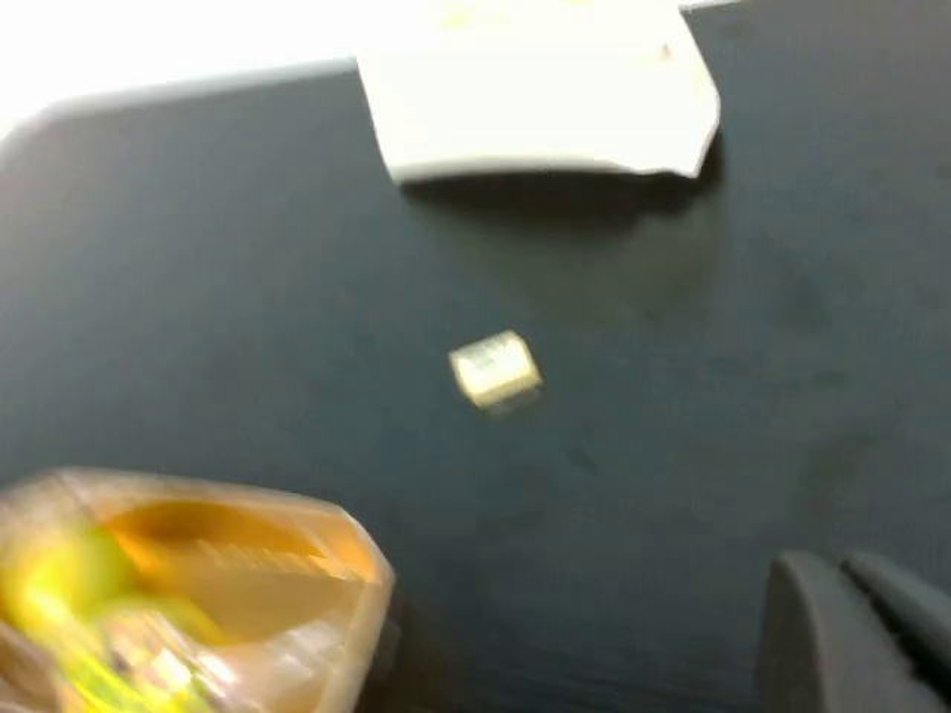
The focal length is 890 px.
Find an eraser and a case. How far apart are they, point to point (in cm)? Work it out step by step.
Eraser: pixel (494, 372), depth ≈ 43.6 cm
Case: pixel (538, 97), depth ≈ 52.9 cm
Offset across the image ≈ 16.4 cm
Depth offset = 52.9 − 43.6 = 9.3 cm
Total distance = √(offset across the image² + depth offset²) = √(16.4² + 9.3²) = 18.9 cm
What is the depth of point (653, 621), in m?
0.346
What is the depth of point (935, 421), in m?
0.365
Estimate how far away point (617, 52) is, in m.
0.532
